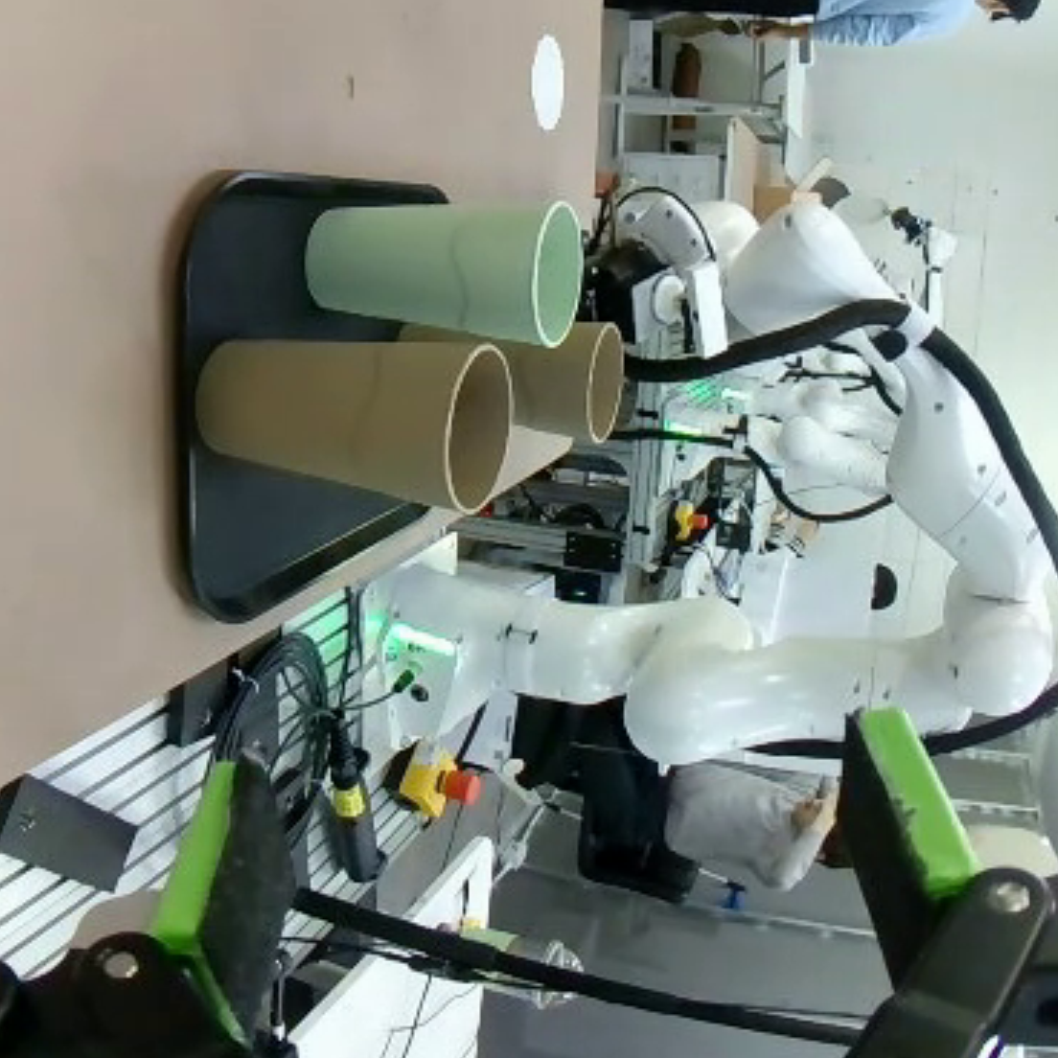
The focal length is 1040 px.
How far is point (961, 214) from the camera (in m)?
4.56
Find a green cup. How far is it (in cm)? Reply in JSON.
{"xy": [487, 271], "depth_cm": 58.4}
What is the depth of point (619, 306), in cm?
84.3
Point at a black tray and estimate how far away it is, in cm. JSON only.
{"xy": [265, 530], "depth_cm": 64.1}
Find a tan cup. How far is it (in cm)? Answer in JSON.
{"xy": [398, 421], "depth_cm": 50.0}
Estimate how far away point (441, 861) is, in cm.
131.9
